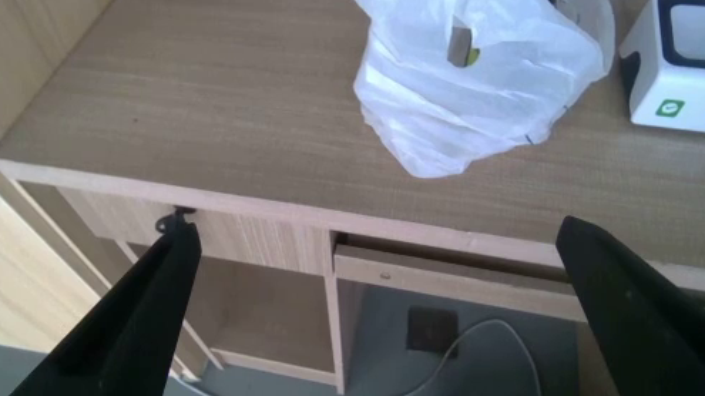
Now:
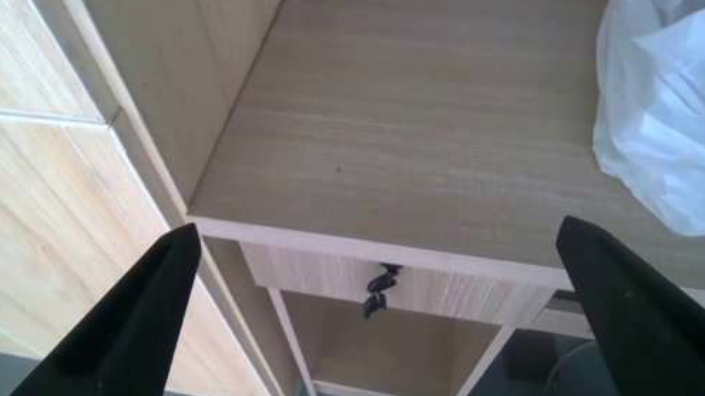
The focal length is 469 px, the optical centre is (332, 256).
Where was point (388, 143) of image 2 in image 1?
[184, 98]
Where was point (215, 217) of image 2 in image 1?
[15, 159]
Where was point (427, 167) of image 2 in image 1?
[213, 119]
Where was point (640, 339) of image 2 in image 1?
on the gripper
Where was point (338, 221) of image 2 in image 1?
[119, 163]
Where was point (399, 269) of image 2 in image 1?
[193, 213]
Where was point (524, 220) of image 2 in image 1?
[284, 163]
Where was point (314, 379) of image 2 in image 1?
[212, 347]
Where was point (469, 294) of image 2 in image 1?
[267, 239]
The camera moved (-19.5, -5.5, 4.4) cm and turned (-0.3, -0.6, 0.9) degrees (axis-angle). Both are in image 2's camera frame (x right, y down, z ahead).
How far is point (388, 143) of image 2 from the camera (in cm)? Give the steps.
Match in image 1: (184, 98)
Lens distortion: small
Corrected for the turn = (184, 98) rotated by (0.3, 0.6, -0.9) degrees = (187, 98)
Disparity in x = 187 − 388 = -201 px
Pixels from centre = 187 − 332 = -145 px
Depth = (focal length × move right − pixels from centre × move ahead) ÷ disparity = (469 × (-19.5) − (-145) × 4.4) ÷ (-201) = (-9145.5 − (-638)) ÷ (-201) = -8507.5 ÷ (-201) = 42.3 cm
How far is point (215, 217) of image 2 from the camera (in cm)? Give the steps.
Match in image 1: (15, 159)
Lens distortion: small
Corrected for the turn = (15, 159) rotated by (0.3, 0.6, -0.9) degrees = (20, 162)
Disparity in x = 20 − 215 = -195 px
Pixels from centre = 20 − 332 = -312 px
Depth = (focal length × move right − pixels from centre × move ahead) ÷ disparity = (469 × (-19.5) − (-312) × 4.4) ÷ (-195) = (-9145.5 − (-1372.8)) ÷ (-195) = -7772.7 ÷ (-195) = 39.9 cm
